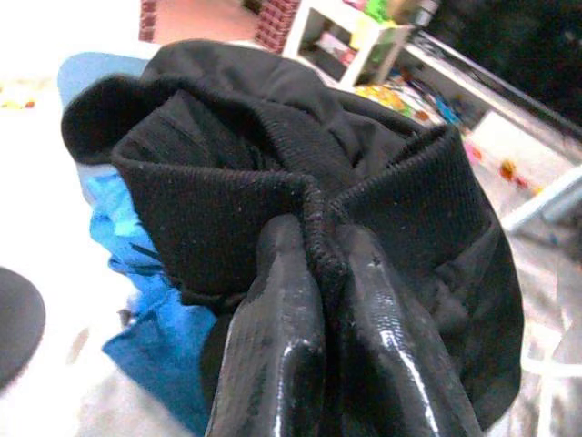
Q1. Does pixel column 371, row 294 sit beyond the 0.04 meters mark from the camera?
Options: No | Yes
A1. Yes

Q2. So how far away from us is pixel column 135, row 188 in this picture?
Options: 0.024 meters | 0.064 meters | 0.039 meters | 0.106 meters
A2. 0.106 meters

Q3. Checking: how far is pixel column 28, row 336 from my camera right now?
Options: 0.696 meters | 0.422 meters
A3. 0.696 meters

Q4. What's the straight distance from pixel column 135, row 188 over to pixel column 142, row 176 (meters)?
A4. 0.006 meters

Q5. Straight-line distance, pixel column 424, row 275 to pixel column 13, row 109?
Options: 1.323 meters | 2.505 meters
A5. 1.323 meters

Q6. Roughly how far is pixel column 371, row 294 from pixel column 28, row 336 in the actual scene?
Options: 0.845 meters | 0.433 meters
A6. 0.845 meters

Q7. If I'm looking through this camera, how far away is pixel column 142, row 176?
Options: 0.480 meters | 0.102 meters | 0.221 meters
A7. 0.102 meters

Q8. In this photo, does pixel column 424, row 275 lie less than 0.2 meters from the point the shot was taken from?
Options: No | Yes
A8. Yes

